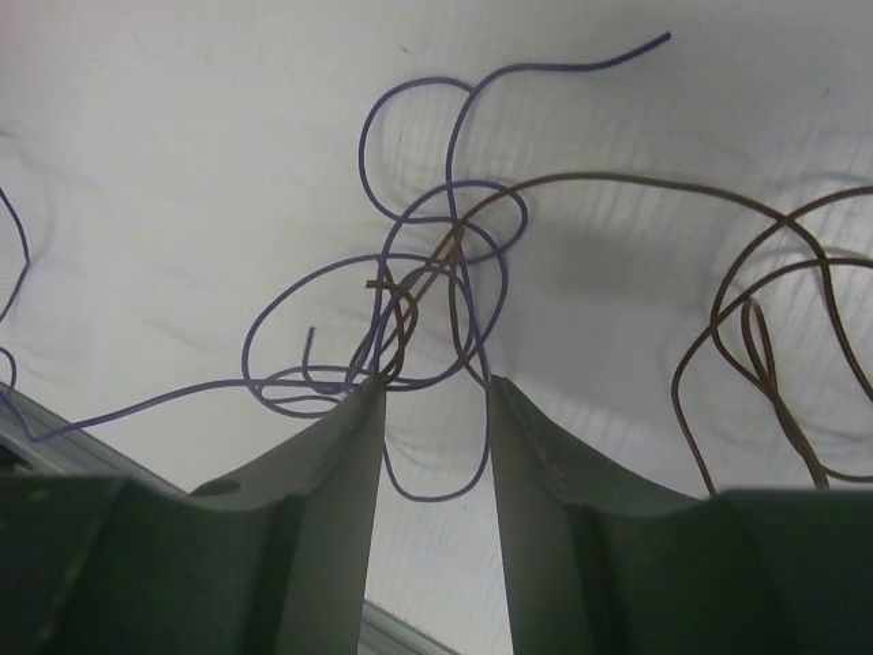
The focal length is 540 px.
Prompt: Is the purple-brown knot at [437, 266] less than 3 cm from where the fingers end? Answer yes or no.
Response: No.

